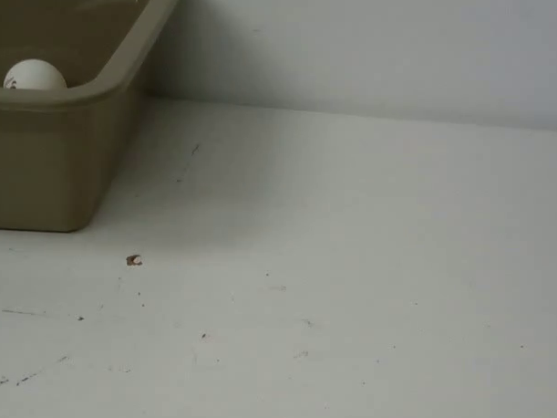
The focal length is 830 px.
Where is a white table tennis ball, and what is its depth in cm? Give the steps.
Location: (32, 75)
Opposite edges: (6, 74), (61, 74)
Size in the image = 61 - 6 = 55 px
Physical size ≈ 3.4 cm
Depth = focal length × physical size / size in the image = 830 × 3.4 / 55 = 51.3 cm
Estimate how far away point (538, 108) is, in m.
0.56
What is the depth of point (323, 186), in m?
0.50
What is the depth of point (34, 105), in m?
0.37
